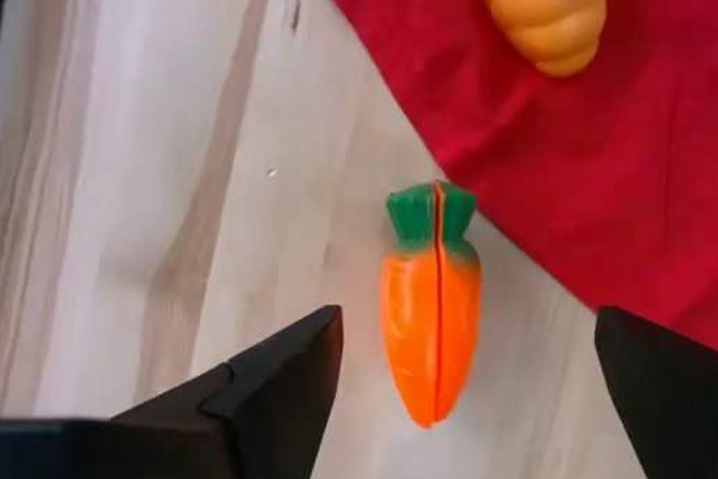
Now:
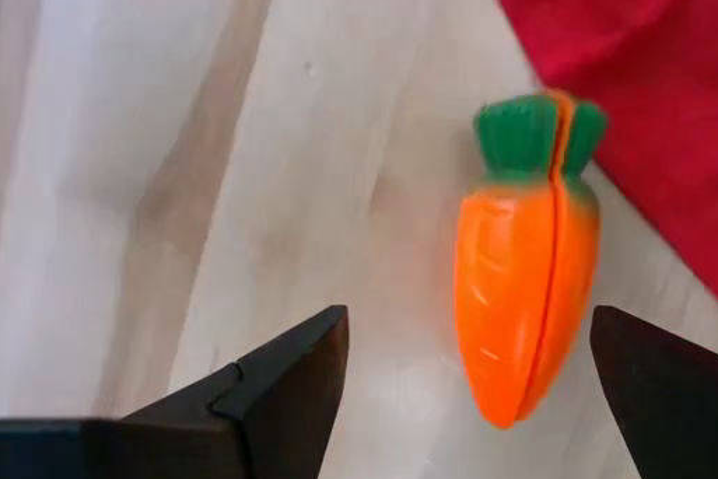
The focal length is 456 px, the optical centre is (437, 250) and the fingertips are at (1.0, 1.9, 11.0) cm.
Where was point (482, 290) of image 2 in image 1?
[396, 326]
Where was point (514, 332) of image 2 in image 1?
[423, 354]
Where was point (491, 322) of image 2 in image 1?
[404, 348]
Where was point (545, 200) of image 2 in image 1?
[432, 261]
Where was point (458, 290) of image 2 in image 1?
[384, 326]
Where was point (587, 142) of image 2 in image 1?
[459, 216]
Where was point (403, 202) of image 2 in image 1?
[347, 262]
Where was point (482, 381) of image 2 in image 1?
[405, 392]
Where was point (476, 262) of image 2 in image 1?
[390, 306]
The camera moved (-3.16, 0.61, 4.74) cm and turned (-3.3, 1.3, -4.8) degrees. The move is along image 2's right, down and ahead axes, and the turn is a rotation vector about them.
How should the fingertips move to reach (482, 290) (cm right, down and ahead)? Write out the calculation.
Match in image 1: (396, 326)
Lens distortion: small
With the camera's turn undone = (396, 326) rotated by (3.3, -1.3, 4.8) degrees = (381, 295)
Parallax in x = 381 - 482 = -101 px
Pixels from centre = 381 - 437 = -56 px
Depth = (focal length * move right - pixels from centre * move ahead) / parallax = (456 * (-3.16) - (-56) * 4.74) / (-101) = (-1440.96 - (-265.44)) / (-101) = -1175.52 / (-101) = 11.6 cm
Right of the camera = (x - centre x) * depth / focal length = (482 - 437) * 11.6 / 456 = 1.1 cm
Down from the camera = (y - centre y) * depth / focal length = (290 - 250) * 11.6 / 456 = 1.0 cm
From the fingertips = (right, down, depth) - fingertips = (1.1, 1.0, 11.6) - (1.0, 1.9, 11.0) = (0.1, -0.9, 0.6) cm
Between the fingers? maybe
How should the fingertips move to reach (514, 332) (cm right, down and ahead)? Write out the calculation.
Match in image 1: (423, 354)
Lens distortion: small
With the camera's turn undone = (423, 354) rotated by (3.3, -1.3, 4.8) degrees = (405, 325)
Parallax in x = 405 - 514 = -109 px
Pixels from centre = 405 - 437 = -32 px
Depth = (focal length * move right - pixels from centre * move ahead) / parallax = (456 * (-3.16) - (-32) * 4.74) / (-109) = (-1440.96 - (-151.68)) / (-109) = -1289.28 / (-109) = 11.8 cm
Right of the camera = (x - centre x) * depth / focal length = (514 - 437) * 11.8 / 456 = 2.0 cm
Down from the camera = (y - centre y) * depth / focal length = (332 - 250) * 11.8 / 456 = 2.1 cm
From the fingertips = (right, down, depth) - fingertips = (2.0, 2.1, 11.8) - (1.0, 1.9, 11.0) = (1.0, 0.2, 0.8) cm
Between the fingers? maybe
